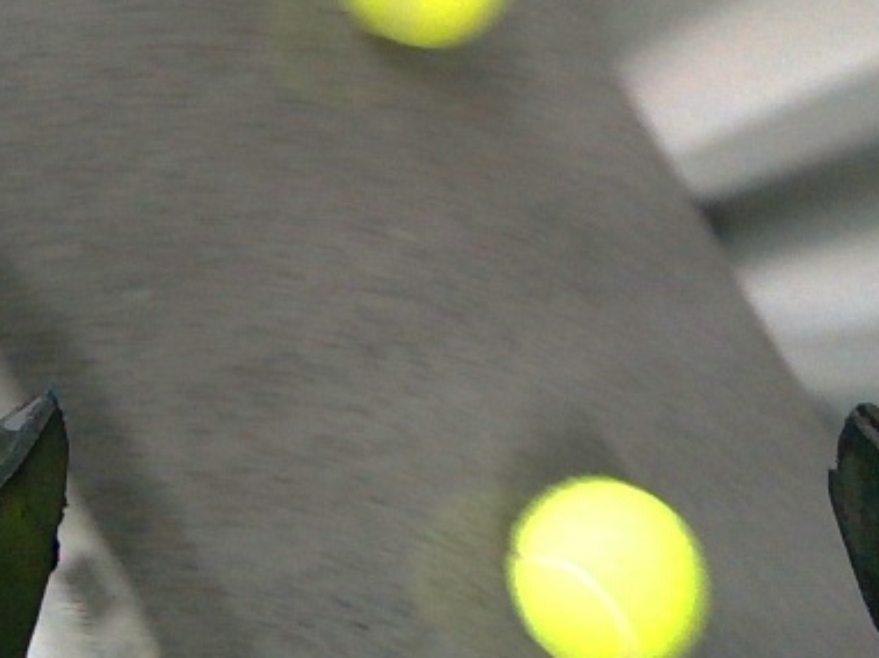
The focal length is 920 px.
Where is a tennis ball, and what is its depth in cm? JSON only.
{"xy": [608, 576], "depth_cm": 29.9}
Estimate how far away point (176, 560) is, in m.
0.282
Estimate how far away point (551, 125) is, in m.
0.430
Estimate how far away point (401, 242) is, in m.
0.364
